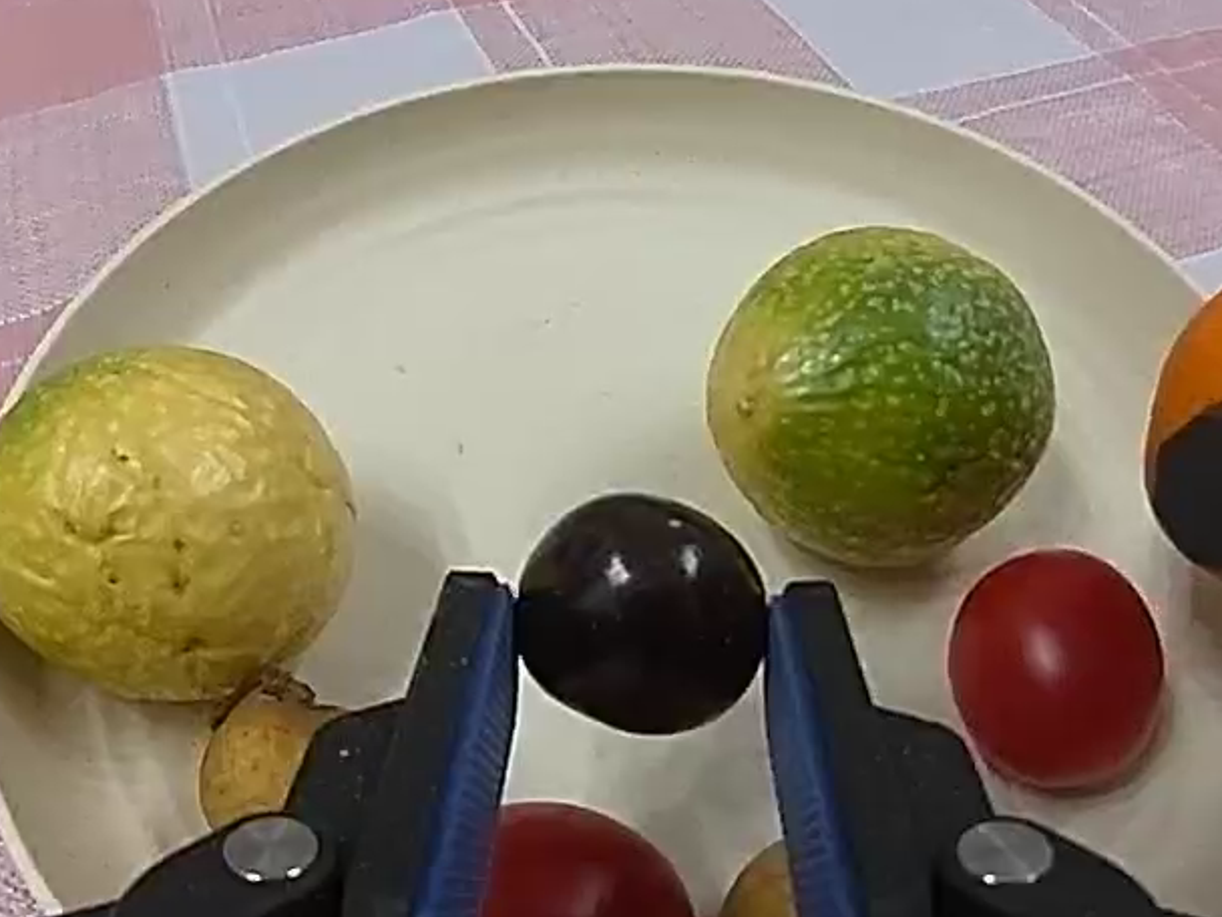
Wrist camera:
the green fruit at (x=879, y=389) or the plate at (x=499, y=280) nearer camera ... the green fruit
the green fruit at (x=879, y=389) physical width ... 1.8 inches
